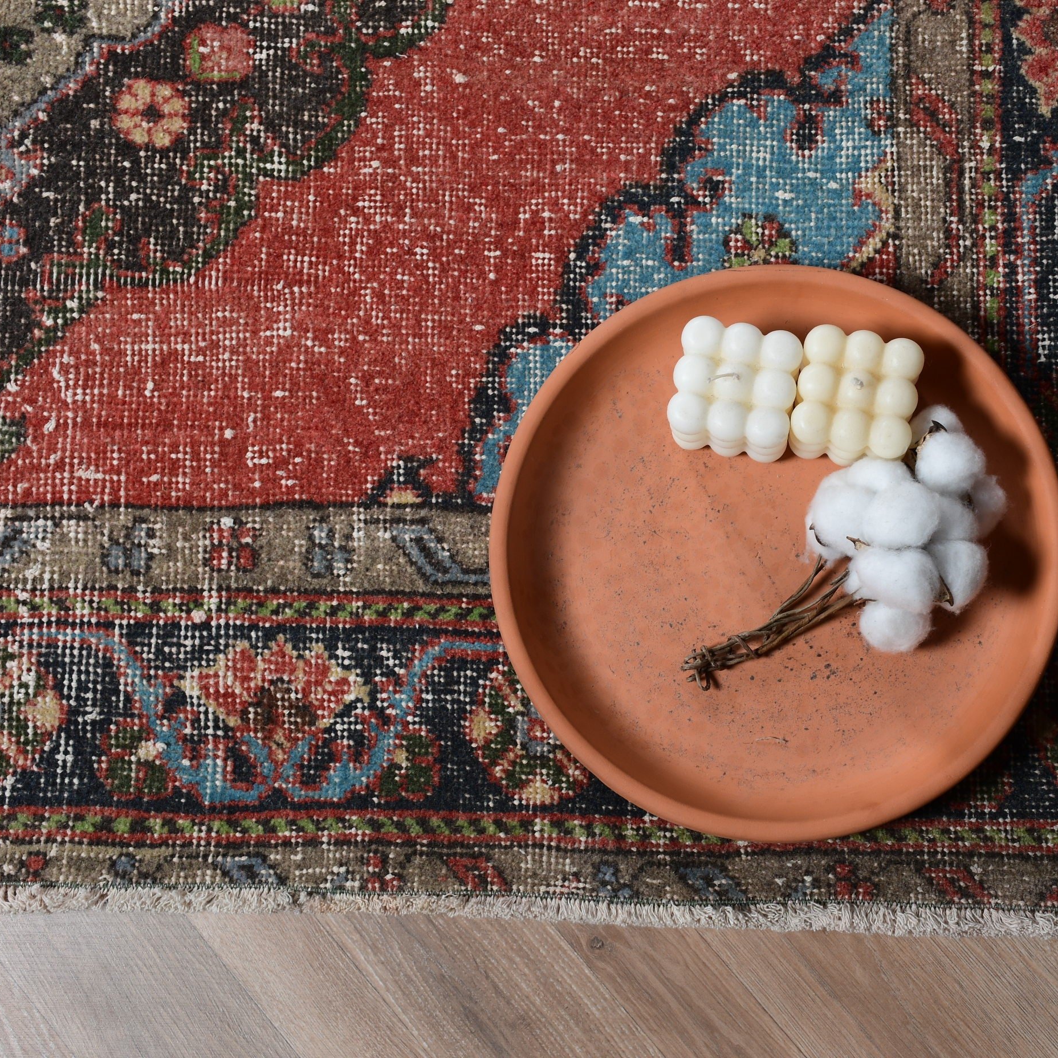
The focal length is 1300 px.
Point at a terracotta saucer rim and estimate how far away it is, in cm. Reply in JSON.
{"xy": [613, 769], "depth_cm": 61.2}
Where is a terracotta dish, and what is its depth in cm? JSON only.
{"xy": [728, 560], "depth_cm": 64.6}
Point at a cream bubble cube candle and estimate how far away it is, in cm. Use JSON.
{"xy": [735, 389], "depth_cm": 60.7}
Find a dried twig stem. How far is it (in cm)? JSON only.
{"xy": [772, 629], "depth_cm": 62.4}
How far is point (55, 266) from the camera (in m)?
0.70
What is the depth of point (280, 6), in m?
0.71
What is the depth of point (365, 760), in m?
0.68
